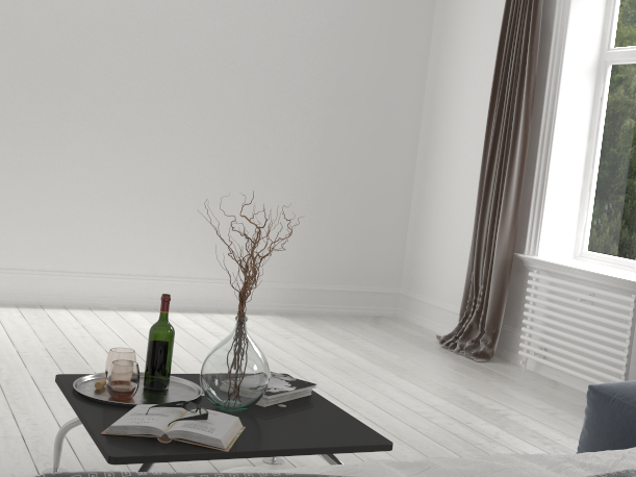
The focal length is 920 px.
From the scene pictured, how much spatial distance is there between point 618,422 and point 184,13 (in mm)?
4011

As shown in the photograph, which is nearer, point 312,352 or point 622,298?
point 622,298

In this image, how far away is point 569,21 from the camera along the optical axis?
216 inches

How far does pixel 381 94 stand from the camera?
674 cm

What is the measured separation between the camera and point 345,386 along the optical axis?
4.62 meters

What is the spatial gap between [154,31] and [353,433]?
3.96 metres

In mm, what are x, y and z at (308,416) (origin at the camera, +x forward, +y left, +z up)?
(2880, 27, -547)

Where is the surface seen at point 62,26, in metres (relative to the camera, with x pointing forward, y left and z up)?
(5.78, 1.56, 1.30)

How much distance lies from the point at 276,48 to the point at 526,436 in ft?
11.2

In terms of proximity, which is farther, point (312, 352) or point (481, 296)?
point (481, 296)

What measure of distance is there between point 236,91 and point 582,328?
278cm

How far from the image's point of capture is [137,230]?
6127 millimetres

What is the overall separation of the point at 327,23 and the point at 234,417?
4.32m

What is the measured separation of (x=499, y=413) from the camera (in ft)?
14.4

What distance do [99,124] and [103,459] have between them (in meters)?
3.15

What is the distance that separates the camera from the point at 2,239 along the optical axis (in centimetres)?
579

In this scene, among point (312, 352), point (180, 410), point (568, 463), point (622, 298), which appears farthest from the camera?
point (312, 352)

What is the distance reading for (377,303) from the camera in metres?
6.93

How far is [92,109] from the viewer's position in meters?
5.91

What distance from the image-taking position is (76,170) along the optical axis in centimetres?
592

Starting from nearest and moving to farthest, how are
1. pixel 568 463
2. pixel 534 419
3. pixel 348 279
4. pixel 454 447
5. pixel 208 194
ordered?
pixel 568 463 → pixel 454 447 → pixel 534 419 → pixel 208 194 → pixel 348 279

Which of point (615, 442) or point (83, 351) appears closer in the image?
point (615, 442)

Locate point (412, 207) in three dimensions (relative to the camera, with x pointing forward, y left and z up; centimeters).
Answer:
(694, -72, 23)
